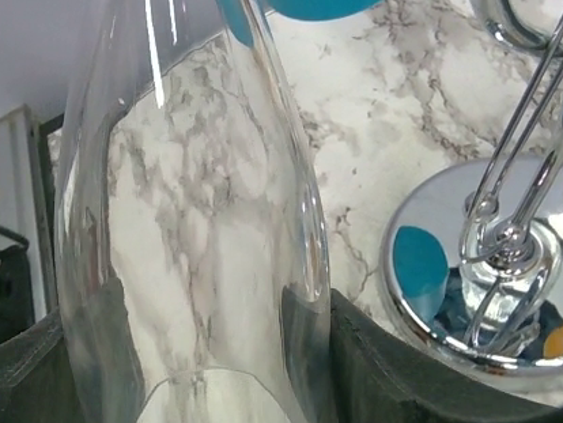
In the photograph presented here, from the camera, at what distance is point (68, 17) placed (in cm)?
51.2

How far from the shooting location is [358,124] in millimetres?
421

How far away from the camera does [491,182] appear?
0.229 m

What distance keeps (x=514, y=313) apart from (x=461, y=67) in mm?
208

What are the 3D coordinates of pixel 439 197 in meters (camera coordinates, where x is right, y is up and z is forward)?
(0.099, 0.008, 0.346)

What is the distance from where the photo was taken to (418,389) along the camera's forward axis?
0.264ft

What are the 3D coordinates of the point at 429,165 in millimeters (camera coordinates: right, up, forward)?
(102, 32, 384)

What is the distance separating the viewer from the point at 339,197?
0.389 m

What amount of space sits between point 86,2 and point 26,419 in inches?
19.97

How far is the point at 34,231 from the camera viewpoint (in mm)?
458

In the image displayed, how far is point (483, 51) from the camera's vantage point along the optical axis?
1.403 feet

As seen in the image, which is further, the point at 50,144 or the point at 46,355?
the point at 50,144

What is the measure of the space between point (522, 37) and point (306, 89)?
0.988ft

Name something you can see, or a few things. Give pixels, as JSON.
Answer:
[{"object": "clear wine glass", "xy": [192, 312]}]

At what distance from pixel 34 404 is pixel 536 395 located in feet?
0.899

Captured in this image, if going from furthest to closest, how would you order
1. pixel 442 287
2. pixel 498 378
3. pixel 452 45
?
pixel 452 45 → pixel 442 287 → pixel 498 378

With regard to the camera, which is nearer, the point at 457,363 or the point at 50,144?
the point at 457,363

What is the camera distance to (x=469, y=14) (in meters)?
0.452
